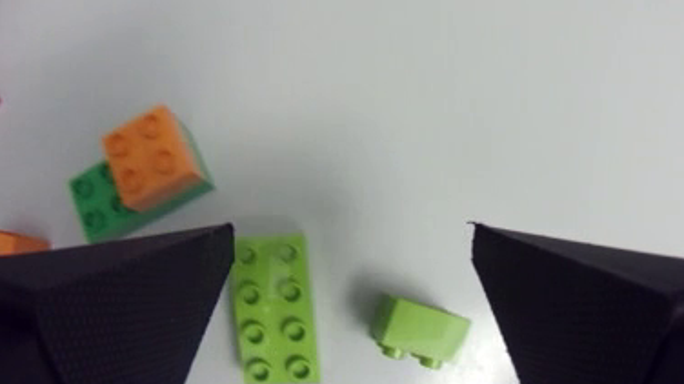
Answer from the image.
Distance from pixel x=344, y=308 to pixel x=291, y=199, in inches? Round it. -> 2
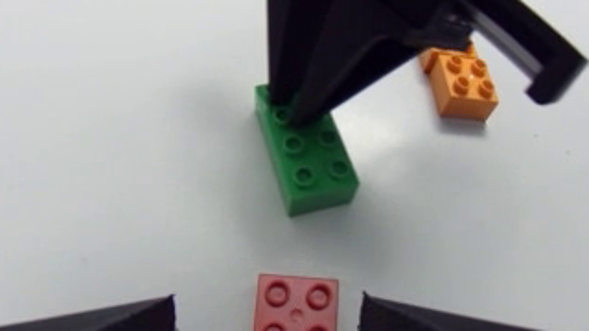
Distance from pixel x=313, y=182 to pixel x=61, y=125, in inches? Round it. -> 6
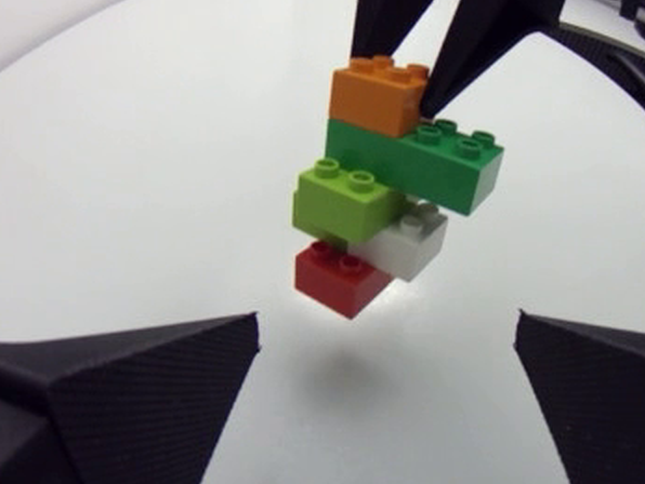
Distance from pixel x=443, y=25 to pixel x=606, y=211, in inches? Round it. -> 18
